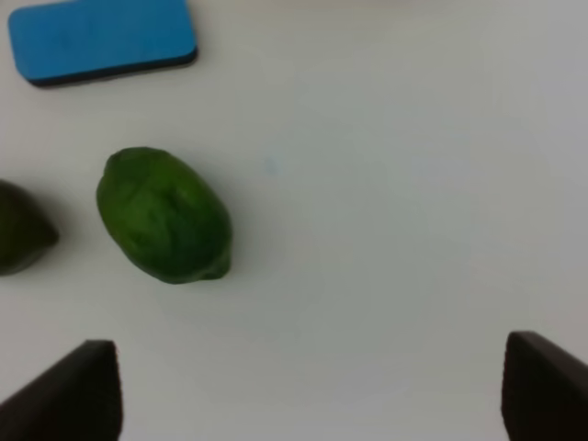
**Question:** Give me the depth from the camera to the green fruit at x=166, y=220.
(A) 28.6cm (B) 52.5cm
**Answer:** A

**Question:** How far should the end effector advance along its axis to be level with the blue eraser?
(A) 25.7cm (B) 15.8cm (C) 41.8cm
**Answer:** A

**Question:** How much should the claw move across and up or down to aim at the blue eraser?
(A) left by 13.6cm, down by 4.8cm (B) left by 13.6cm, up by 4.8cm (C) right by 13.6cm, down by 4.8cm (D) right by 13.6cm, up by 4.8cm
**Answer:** B

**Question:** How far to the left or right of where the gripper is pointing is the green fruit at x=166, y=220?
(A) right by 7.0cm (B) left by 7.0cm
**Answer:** B

